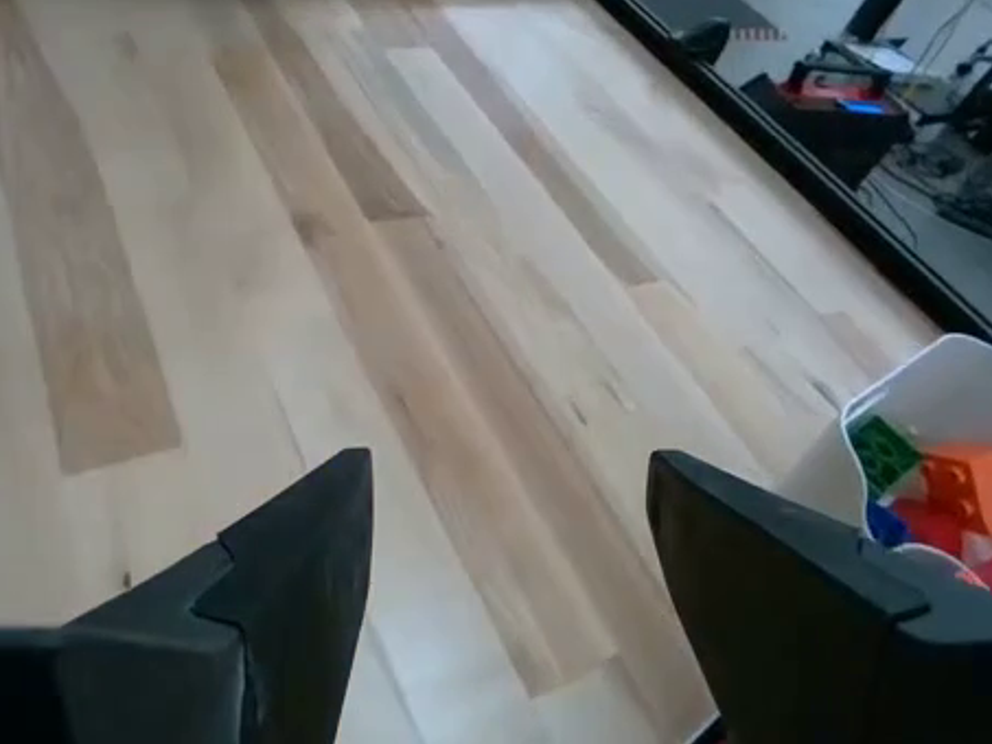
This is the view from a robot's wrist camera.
<question>To centre the orange block at x=969, y=482 by extending the frame, which side should I extend, left or right?</question>
<answer>right</answer>
<question>Sweeping right in the camera image, does the gripper travel toward or away from the orange block at x=969, y=482?</question>
<answer>toward</answer>
<question>If this image were split down the middle into two tiles, which tile would hold the green block at x=887, y=454, left or right?</question>
<answer>right</answer>
<question>Suppose two grippers wait at opposite side edges of the image. Which one, right or left, has the shorter reach to the green block at x=887, y=454?</question>
<answer>right</answer>
